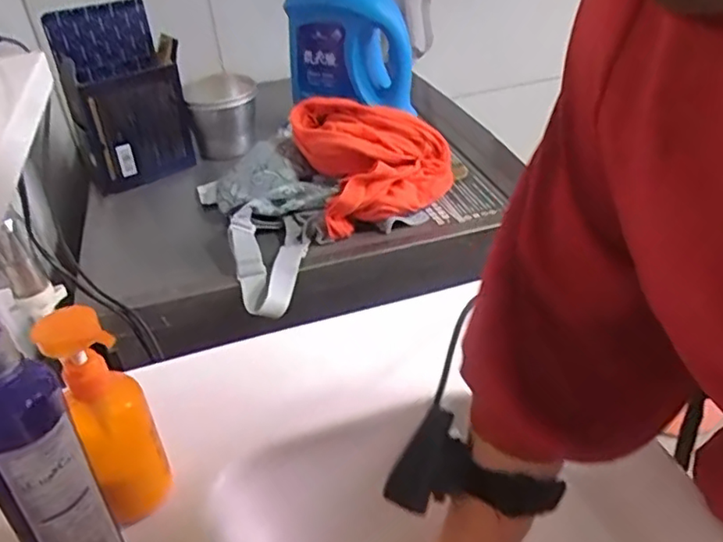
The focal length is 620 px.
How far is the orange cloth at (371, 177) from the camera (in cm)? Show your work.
Opposite edges: (316, 171), (434, 127)
Actual size: about 13.4 cm
Apparent size = sqrt((434 - 316)^2 + (171 - 127)^2) = 126 px
Depth = focal length * actual size / apparent size = 620 * 13.4 / 126 = 65.9 cm
